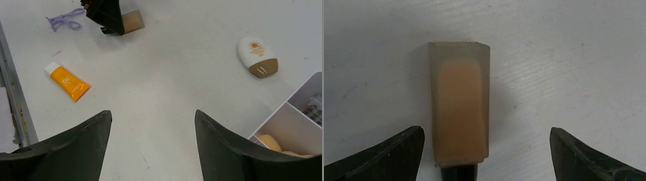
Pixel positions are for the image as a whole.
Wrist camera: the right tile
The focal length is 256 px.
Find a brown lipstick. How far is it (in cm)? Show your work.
Position in the image: (459, 109)
Endpoints: (432, 124), (488, 124)
Span in pixels = 488 - 432 = 56 px
True span ≈ 3.2 cm
Depth = focal length · true span / span in pixels = 256 · 3.2 / 56 = 14.6 cm
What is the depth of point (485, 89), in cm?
14.2
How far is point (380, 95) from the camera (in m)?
0.152
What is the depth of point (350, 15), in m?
0.137
